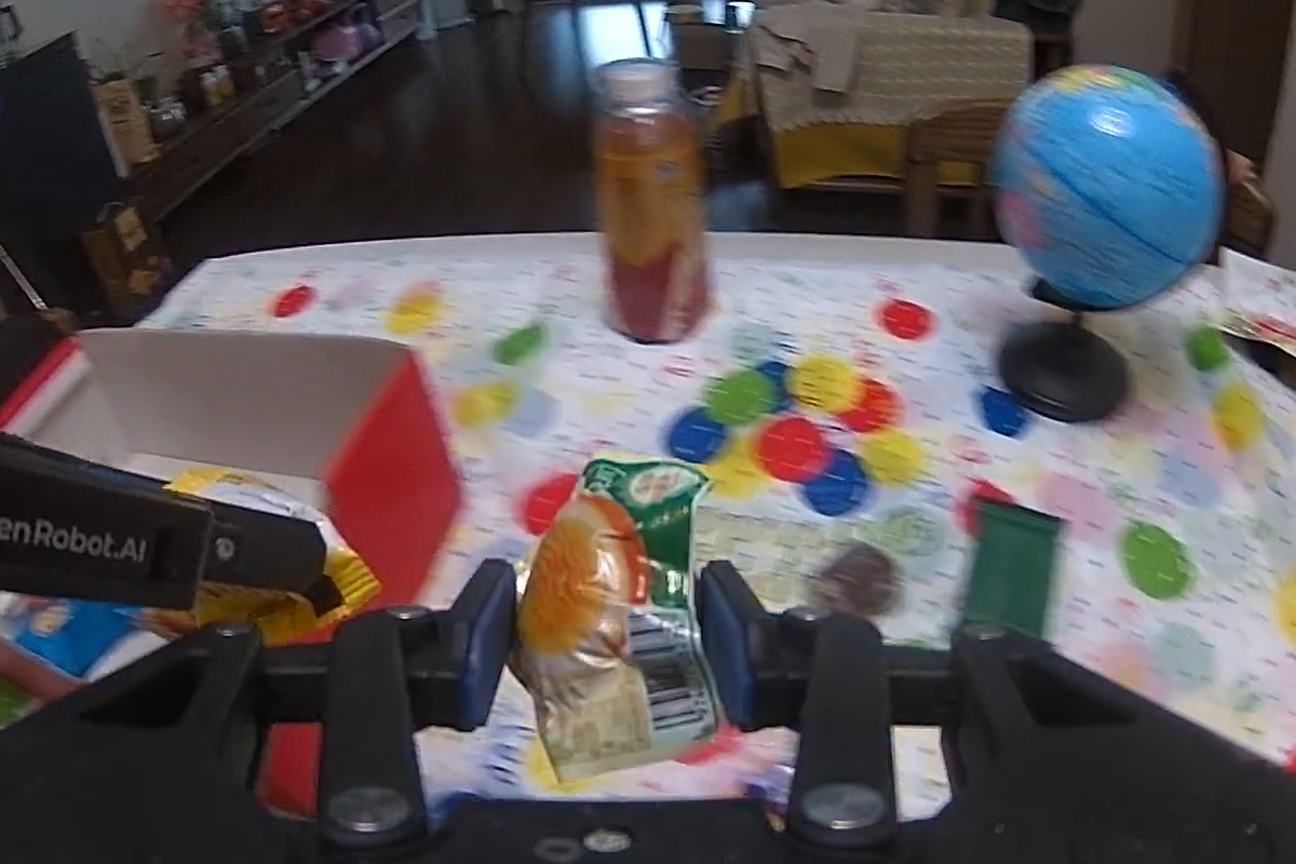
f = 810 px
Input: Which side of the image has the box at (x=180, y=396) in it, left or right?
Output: left
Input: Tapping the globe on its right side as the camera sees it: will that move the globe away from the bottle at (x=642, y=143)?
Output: no
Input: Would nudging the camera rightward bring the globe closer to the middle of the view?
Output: yes
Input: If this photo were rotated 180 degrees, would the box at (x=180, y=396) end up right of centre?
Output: yes
